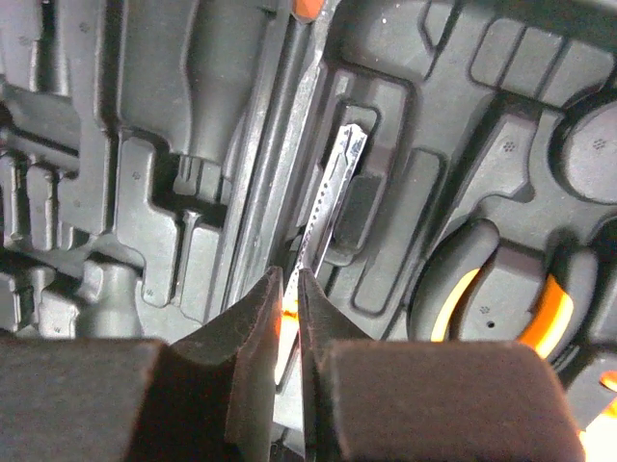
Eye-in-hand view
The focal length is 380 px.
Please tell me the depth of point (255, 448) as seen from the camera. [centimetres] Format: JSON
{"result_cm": 8.2}
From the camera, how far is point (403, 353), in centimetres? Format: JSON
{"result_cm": 3.3}
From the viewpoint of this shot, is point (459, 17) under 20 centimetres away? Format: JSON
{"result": true}
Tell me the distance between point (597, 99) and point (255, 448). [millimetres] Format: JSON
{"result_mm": 145}
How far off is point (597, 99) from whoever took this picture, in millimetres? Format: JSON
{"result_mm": 122}
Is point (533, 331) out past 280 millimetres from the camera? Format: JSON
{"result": false}
